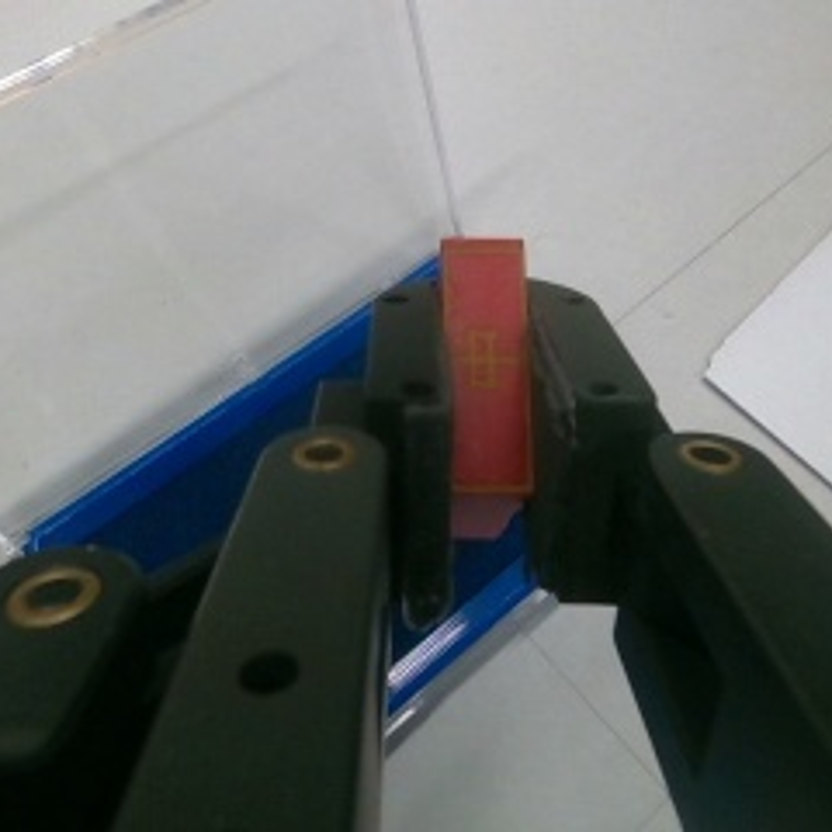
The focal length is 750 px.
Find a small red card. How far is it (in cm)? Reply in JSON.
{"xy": [487, 372], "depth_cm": 10.4}
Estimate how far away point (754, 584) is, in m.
0.062
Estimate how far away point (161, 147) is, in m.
0.235
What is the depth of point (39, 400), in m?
0.200
